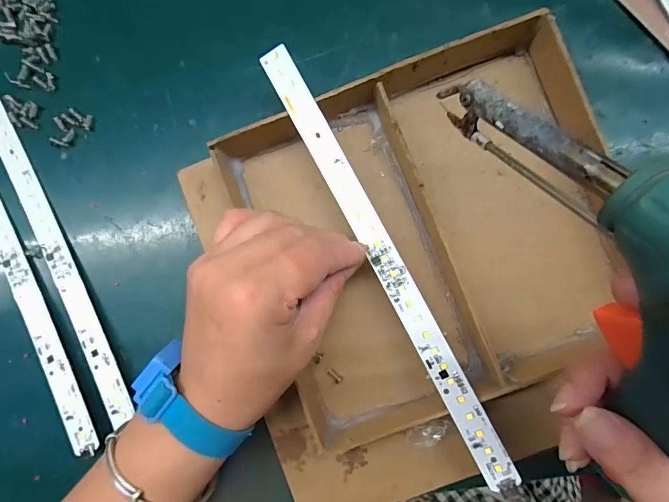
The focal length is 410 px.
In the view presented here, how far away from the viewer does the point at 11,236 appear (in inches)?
11.55

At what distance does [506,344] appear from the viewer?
10.56 inches

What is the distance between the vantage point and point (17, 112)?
11.78 inches

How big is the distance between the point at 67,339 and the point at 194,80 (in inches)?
7.94

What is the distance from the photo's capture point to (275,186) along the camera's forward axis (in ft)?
0.94

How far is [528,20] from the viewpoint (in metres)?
0.26

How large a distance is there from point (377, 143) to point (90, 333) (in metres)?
0.23

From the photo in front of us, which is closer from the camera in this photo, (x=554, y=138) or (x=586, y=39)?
(x=554, y=138)

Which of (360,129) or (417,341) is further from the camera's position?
(360,129)

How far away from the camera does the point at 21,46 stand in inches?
11.91

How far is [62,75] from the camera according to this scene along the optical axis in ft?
0.99

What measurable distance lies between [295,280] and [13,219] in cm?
24.2

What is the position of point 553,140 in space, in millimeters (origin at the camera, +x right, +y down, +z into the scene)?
(85, -43, 161)

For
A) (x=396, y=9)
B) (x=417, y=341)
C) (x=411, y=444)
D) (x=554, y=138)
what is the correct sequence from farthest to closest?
(x=396, y=9) > (x=411, y=444) > (x=417, y=341) > (x=554, y=138)

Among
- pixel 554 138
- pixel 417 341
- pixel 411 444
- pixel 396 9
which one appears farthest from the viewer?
pixel 396 9

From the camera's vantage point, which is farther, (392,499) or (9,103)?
(9,103)

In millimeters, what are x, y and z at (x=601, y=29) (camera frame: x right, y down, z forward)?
(181, -150, 285)

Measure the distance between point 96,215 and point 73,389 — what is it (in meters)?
0.12

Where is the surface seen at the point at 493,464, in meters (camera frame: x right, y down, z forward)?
(0.087, 0.117, 0.223)

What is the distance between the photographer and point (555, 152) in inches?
6.31

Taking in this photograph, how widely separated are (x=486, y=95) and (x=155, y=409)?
0.22 metres

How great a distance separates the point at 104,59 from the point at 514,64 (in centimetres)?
29.3

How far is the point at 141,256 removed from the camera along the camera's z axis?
290 millimetres
